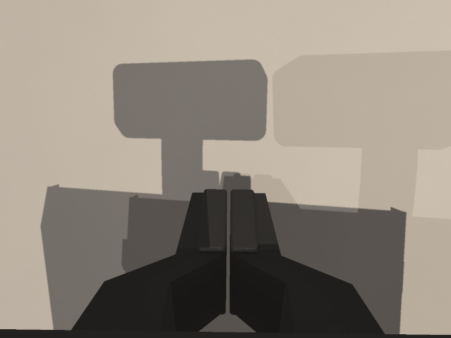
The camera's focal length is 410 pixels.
To grab the spot at (261, 61), do I steer left or right?

right

How far is the spot at (8, 231) displaced sideways from the gripper fingers (mm)?

left: 98 mm

On which side, left or right, of the fingers is the spot at (326, 126)?

right

What forward advance puts the fingertips level with the spot at (8, 231) (mm)?

roughly 44 mm

Is the gripper going to be short of the spot at (261, 61) even after moving 23 mm in the direction it points? Reply YES or NO.

YES

In gripper-forward terms, how far away is the spot at (326, 126) from the tips (mm)?

roughly 28 mm

